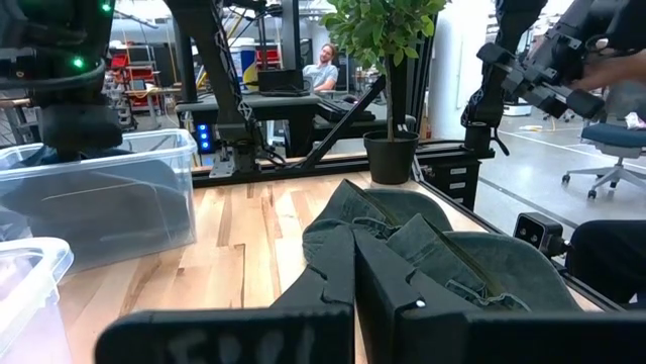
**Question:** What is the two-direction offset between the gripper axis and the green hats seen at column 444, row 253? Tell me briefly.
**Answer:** Go 12.1 cm right and 13.9 cm down.

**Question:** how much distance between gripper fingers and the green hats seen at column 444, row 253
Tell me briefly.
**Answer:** 28.6 cm in a straight line.

